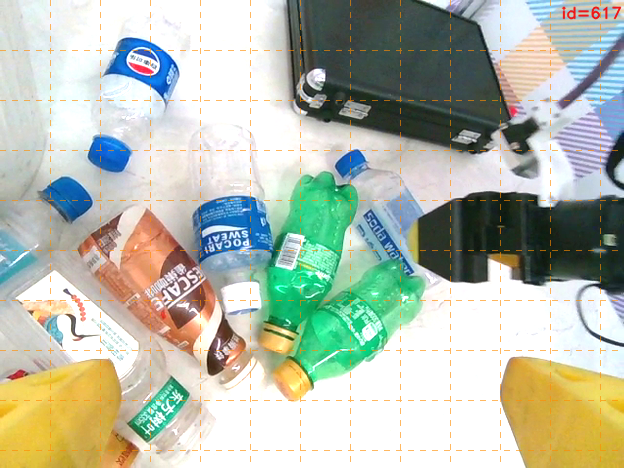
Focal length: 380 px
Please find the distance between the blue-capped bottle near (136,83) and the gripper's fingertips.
About 31 centimeters straight-line.
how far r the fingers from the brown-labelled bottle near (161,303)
I estimate 20 centimeters.
